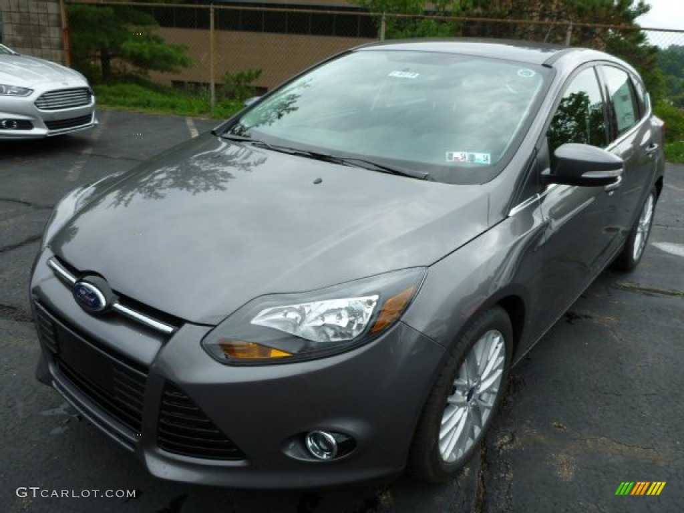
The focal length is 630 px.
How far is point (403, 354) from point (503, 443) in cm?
102

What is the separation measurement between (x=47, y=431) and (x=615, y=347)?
2.88 m

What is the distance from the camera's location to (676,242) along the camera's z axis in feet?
18.0

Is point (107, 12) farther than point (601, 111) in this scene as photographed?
Yes

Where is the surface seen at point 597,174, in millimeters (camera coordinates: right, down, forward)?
(1082, -347, 2658)

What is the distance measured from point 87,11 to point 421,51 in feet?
41.2

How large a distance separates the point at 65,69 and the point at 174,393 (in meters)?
7.30

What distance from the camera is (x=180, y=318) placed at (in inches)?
74.0

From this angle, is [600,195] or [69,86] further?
[69,86]

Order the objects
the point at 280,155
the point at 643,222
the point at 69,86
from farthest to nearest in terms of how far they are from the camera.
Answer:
the point at 69,86, the point at 643,222, the point at 280,155

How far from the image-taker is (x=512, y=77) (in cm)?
303

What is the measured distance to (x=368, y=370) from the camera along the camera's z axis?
1848 mm

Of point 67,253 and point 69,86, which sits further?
point 69,86

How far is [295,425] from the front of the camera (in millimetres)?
1850

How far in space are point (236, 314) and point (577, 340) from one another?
2.37 metres

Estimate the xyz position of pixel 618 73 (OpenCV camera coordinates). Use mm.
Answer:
(1727, -1140, 3916)

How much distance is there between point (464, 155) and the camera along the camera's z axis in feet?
8.79

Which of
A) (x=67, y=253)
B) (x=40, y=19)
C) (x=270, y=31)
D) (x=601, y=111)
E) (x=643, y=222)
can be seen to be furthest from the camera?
(x=270, y=31)

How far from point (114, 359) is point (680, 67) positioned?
1131 cm

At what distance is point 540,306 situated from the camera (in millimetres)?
2684

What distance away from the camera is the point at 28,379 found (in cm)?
286

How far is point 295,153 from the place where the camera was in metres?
2.86

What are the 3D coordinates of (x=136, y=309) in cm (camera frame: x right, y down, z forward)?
(-64, 17, 196)
